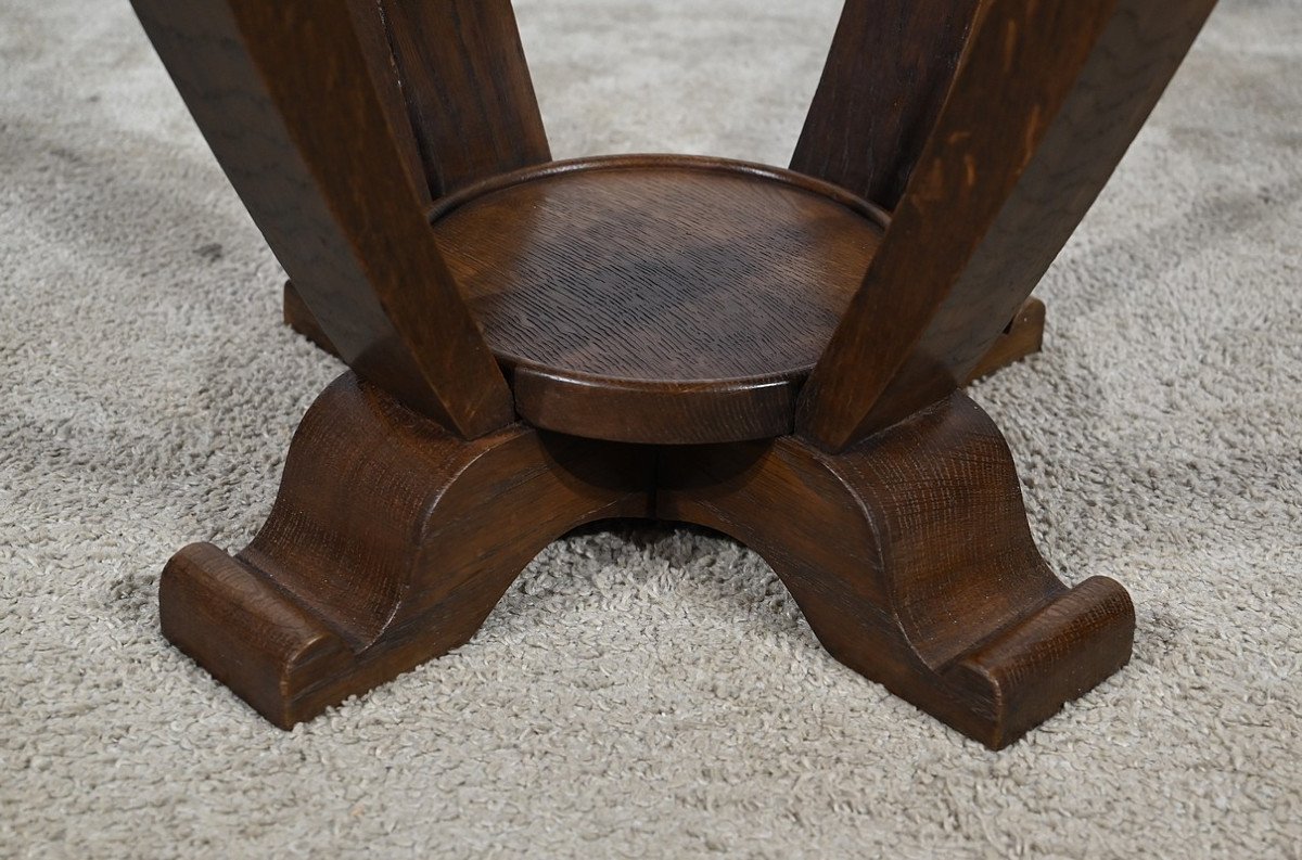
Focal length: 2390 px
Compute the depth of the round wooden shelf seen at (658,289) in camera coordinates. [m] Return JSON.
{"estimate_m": 1.429}
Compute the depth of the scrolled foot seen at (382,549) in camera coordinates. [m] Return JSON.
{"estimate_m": 1.338}
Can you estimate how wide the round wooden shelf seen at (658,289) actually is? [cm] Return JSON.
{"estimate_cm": 23.6}
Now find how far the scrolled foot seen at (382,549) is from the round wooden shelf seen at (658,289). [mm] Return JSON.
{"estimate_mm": 234}
